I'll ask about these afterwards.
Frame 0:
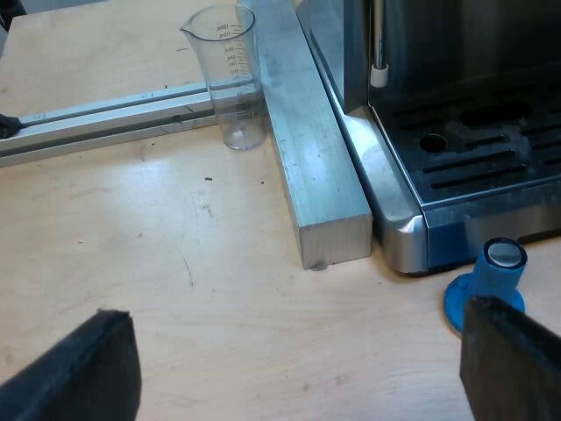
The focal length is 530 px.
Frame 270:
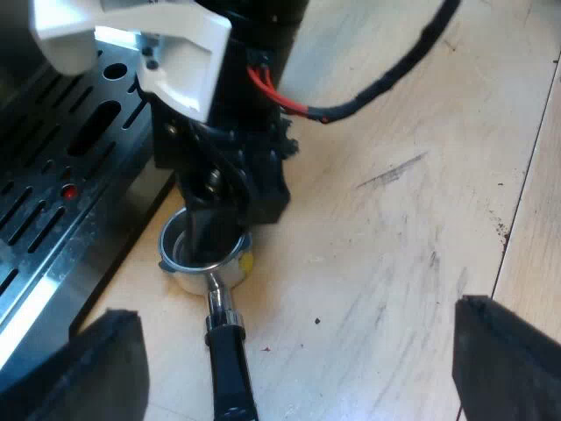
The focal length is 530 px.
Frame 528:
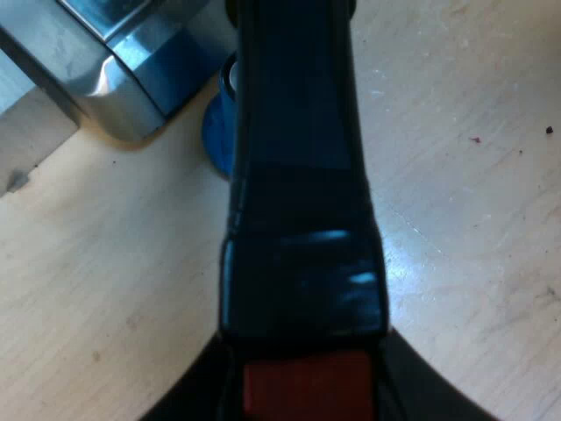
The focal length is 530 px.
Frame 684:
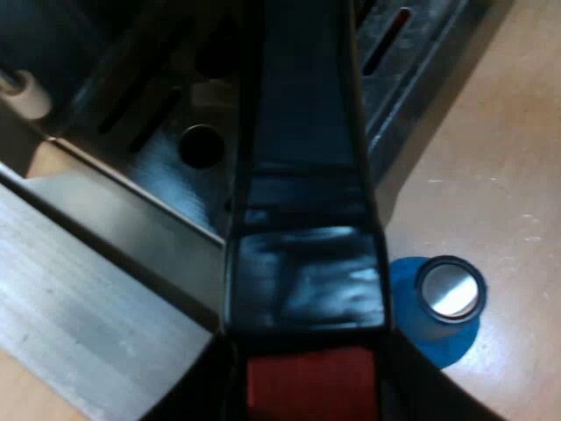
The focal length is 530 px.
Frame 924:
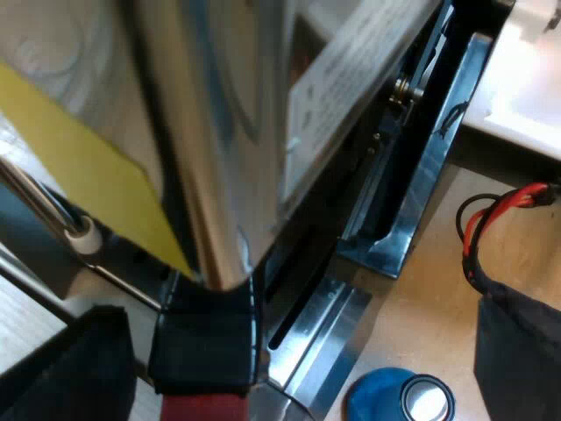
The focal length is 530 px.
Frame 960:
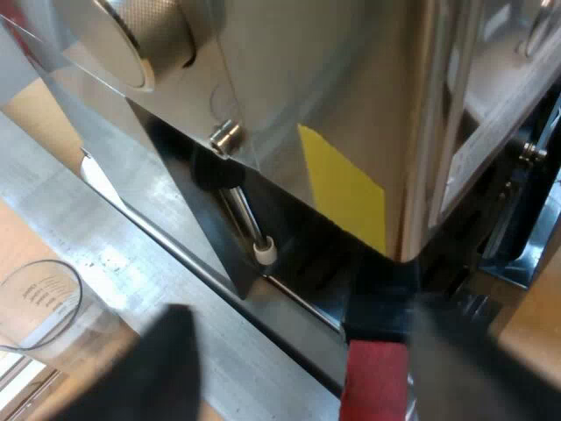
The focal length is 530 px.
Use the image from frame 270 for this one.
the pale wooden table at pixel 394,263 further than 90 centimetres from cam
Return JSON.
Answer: {"answer": false}
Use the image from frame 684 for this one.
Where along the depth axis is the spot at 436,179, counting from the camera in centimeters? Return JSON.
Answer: {"answer_cm": 26.7}
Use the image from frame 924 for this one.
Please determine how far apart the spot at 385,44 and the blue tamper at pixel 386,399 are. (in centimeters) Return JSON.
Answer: {"answer_cm": 20.4}
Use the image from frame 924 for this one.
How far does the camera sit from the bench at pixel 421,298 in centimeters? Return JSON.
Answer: {"answer_cm": 32.1}
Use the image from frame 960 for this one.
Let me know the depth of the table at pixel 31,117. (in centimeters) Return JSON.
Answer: {"answer_cm": 50.0}
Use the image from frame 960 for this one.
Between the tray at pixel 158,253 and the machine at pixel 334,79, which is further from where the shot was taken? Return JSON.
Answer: {"answer": "tray"}
